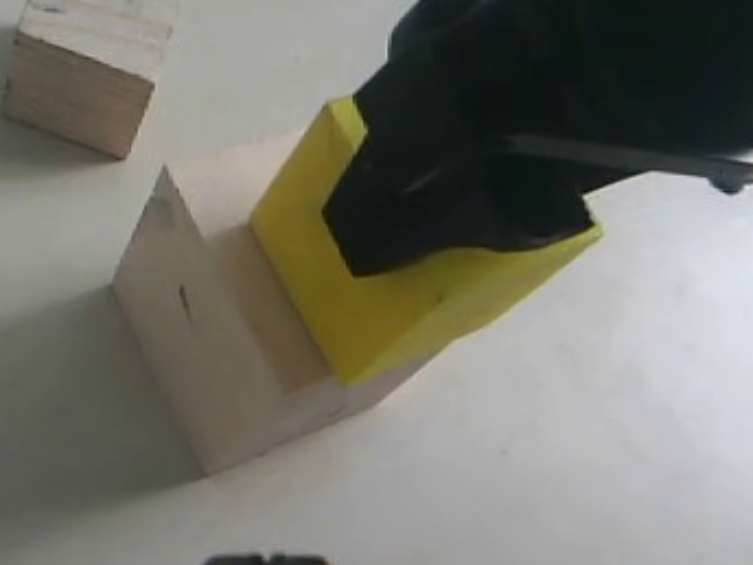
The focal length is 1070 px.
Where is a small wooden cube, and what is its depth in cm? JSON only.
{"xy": [101, 14], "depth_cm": 37.6}
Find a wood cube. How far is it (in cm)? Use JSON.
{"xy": [241, 371], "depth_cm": 31.8}
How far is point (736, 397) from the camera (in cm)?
46.6
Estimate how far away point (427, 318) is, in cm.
27.5
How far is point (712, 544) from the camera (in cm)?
43.0
